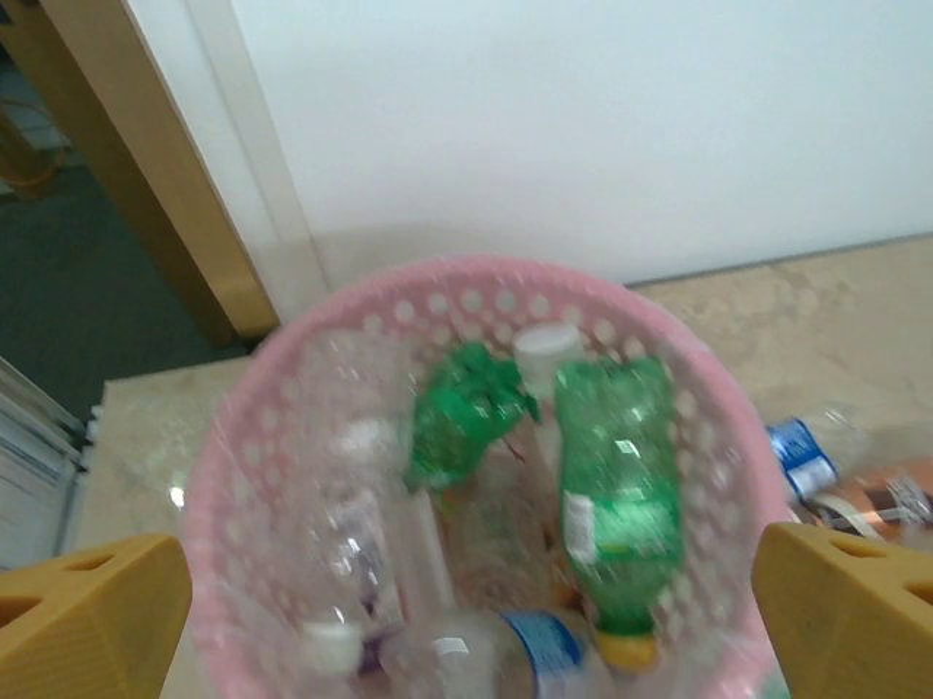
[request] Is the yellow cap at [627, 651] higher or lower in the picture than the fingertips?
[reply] lower
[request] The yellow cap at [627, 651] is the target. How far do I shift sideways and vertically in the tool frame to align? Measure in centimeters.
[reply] right: 8.2 cm, down: 19.0 cm
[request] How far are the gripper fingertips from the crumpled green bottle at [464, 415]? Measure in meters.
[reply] 0.241 m
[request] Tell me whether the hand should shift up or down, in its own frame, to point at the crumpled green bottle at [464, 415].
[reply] down
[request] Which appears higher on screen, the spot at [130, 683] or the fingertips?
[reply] the fingertips
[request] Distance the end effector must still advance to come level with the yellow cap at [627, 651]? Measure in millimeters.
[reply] 118 mm
